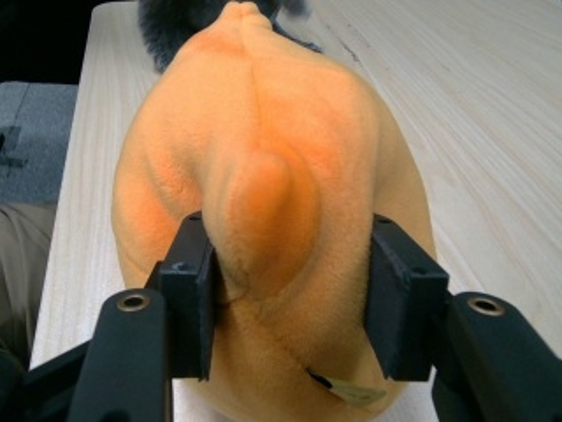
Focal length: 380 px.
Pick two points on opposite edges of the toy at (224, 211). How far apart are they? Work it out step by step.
Physical span ≈ 10.2 cm
Edge pixels: (113, 211), (427, 211)
Apparent span = 427 - 113 = 314 px
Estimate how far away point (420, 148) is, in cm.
28.5
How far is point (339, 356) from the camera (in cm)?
8.6
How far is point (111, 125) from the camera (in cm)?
29.8
